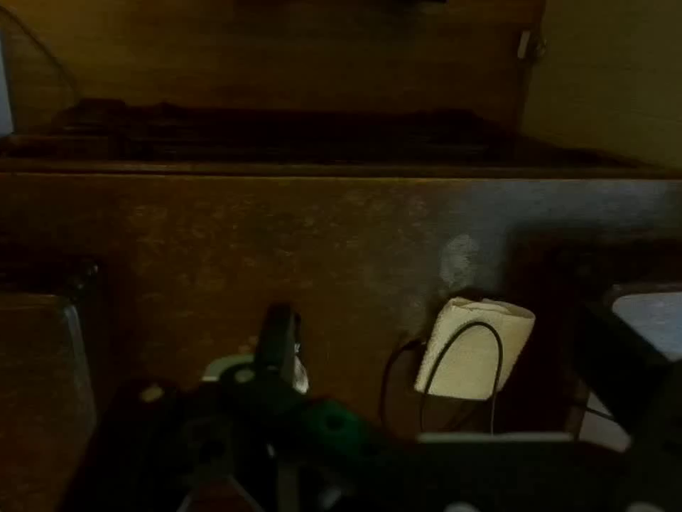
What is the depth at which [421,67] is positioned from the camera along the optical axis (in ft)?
4.49

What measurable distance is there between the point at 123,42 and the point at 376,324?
994mm

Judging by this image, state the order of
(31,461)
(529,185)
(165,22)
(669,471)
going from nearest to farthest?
(669,471)
(31,461)
(529,185)
(165,22)

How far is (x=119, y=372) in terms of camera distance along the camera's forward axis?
0.62 m

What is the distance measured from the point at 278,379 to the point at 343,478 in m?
0.04

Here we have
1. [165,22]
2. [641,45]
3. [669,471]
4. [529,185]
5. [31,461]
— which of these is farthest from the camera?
[165,22]

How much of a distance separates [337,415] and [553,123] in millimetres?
1346

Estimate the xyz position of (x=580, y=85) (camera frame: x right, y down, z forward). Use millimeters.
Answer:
(544, -387, 1190)

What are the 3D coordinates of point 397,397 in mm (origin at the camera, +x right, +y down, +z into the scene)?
(75, 190, 697)

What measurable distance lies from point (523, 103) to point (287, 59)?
651mm

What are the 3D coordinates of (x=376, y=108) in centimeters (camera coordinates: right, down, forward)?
(9.3, -39.2, 138.8)

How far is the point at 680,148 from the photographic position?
906 mm

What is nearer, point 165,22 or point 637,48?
point 637,48

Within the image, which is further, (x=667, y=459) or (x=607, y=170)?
(x=607, y=170)

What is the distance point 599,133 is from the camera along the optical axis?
1115 mm

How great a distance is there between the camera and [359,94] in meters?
1.37

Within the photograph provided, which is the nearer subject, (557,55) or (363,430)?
(363,430)

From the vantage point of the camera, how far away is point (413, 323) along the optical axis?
656 mm

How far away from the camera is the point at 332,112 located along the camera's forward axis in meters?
1.37

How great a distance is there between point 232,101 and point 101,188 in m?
0.85

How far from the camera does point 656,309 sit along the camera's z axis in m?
0.56

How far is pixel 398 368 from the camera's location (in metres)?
0.68

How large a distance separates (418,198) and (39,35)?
1073mm
